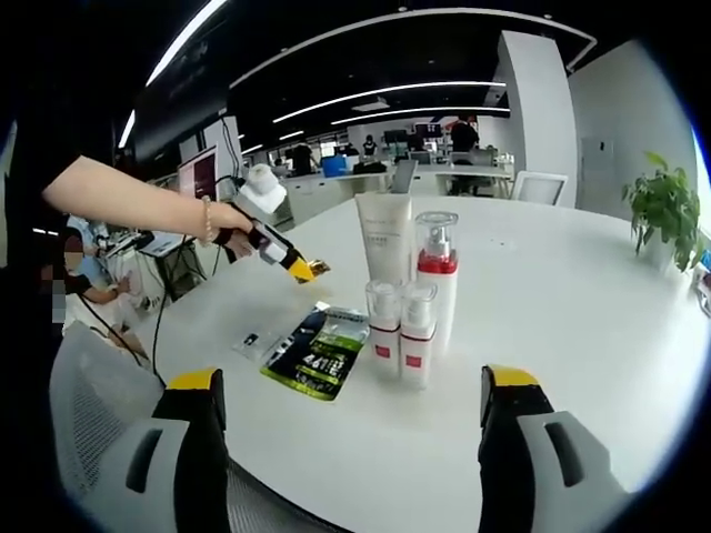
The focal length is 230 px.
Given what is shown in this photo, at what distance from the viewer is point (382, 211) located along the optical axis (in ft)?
0.721

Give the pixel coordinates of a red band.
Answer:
(438, 264)

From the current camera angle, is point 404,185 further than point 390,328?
Yes

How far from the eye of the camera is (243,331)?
1.181 feet

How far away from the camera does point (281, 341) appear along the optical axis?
0.328 m

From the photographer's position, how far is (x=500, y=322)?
28.3 centimetres

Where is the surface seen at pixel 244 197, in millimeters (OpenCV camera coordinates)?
(-160, -106, 315)

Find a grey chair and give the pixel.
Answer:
[89,422]

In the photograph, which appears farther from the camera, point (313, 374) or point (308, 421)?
point (313, 374)

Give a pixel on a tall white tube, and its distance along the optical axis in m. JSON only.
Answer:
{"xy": [384, 237], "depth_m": 0.227}

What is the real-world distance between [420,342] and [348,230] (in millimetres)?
602

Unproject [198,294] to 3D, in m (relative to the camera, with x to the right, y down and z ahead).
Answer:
(-0.391, 0.069, 0.504)

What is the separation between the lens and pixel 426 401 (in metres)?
0.208

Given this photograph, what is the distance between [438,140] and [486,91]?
85.85 inches

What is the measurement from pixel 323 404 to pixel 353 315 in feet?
0.513

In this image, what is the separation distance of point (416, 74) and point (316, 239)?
15.370ft

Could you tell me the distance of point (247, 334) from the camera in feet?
1.150

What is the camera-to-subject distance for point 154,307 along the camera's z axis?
1313mm

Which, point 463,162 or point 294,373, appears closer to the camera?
point 294,373

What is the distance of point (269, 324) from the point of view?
0.370 meters

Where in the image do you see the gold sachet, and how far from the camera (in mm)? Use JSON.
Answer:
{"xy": [318, 268], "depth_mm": 420}
